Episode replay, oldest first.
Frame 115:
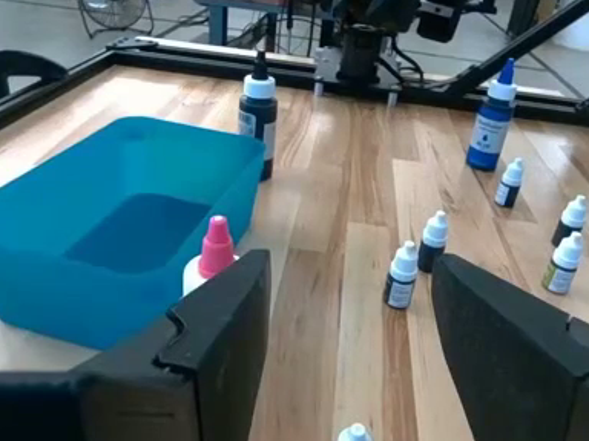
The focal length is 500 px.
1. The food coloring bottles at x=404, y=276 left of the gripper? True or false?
False.
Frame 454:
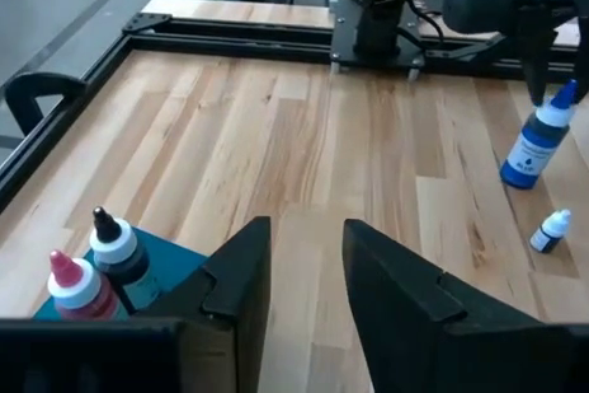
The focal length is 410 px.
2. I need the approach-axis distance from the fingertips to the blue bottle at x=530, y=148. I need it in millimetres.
Roughly 273 millimeters.
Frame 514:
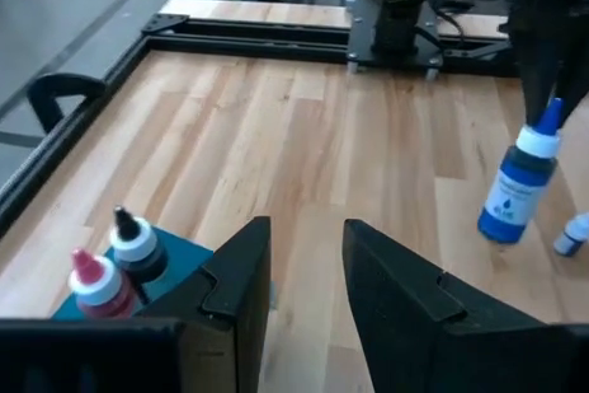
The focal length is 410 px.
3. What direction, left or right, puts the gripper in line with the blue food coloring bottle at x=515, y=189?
Right.
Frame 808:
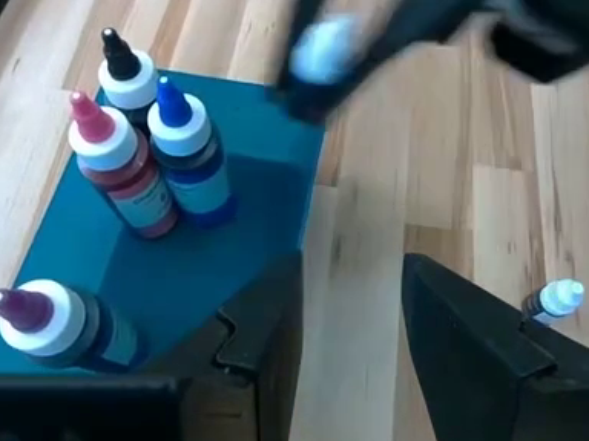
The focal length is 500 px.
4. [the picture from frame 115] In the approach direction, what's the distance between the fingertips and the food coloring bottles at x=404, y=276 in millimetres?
Roughly 188 millimeters.
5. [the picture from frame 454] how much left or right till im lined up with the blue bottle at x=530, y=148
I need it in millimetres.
Right: 227 millimeters.
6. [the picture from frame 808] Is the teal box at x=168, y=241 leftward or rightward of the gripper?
Left.
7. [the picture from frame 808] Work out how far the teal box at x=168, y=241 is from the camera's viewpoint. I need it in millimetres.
Roughly 302 millimeters.
